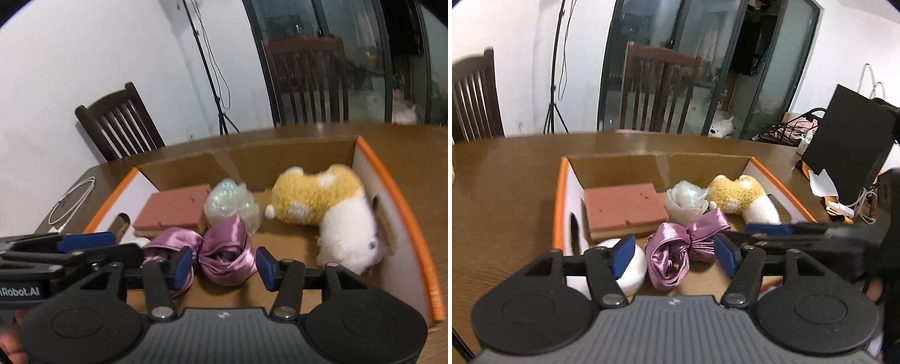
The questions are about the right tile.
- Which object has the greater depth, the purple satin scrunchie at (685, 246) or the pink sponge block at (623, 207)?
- The pink sponge block.
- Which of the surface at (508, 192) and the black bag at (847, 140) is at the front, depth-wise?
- The surface at (508, 192).
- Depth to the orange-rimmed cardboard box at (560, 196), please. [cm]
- About 19.7 centimeters.
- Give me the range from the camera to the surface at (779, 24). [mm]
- About 1588 millimeters.
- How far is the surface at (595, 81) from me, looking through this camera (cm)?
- About 148.4 centimeters.
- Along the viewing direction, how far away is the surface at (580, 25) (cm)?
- About 111.5 centimeters.
